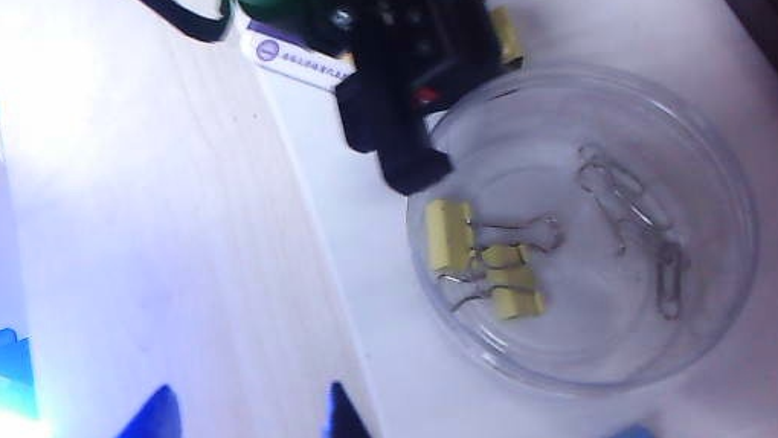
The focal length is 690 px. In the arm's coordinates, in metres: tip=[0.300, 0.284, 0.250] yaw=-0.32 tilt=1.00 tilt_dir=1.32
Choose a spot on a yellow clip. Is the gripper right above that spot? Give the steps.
Yellow clip: at (446, 217)
Going straight down, the gripper lands at: (353, 432)
Offset right in the picture ≈ 0.036 m
Offset up in the picture ≈ 0.074 m
Picture right, in the arm's axes = (cos(yaw), sin(yaw)) = (cos(-0.32), sin(-0.32)) = (0.949, -0.315)
Picture up, in the arm's axes = (-sin(yaw), cos(yaw)) = (0.315, 0.949)
Move = offset right × picture right + offset up × picture up = 0.036 × (0.949, -0.315) + 0.074 × (0.315, 0.949) = (0.057, 0.059) m
New position = tip + move = (0.300, 0.284) + (0.057, 0.059) = (0.357, 0.343) m
Length of the move = √(0.057² + 0.059²) = 0.082 m
Lined up (within 0.02 m)? 0.082 ≥ 0.02, so no
